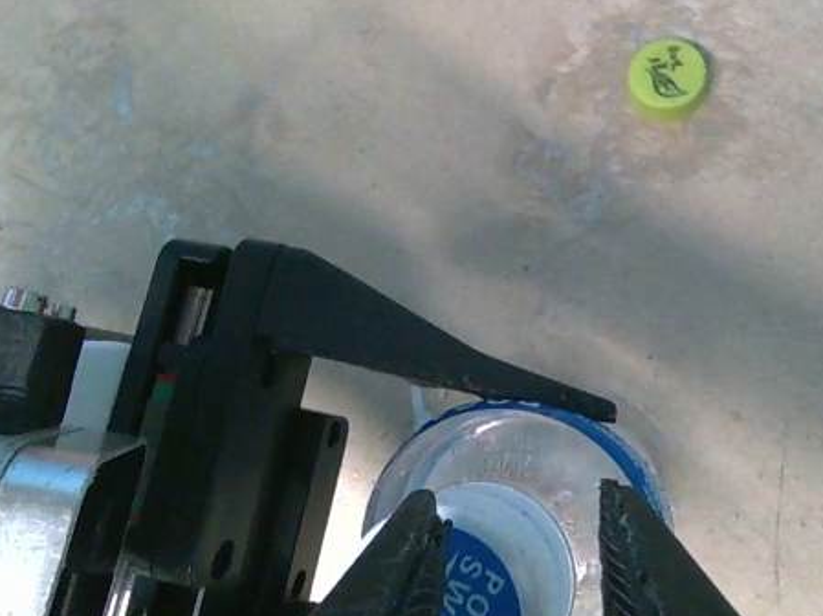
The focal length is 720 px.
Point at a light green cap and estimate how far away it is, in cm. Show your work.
Pixel: (668, 79)
Edges: (627, 78), (708, 78)
Span in the image = 708 - 627 = 81 px
Real span ≈ 3.0 cm
Distance = focal length · real span / span in the image = 720 · 3.0 / 81 = 26.7 cm
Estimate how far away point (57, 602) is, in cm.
8.8
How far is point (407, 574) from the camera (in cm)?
7.1
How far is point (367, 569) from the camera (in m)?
0.07
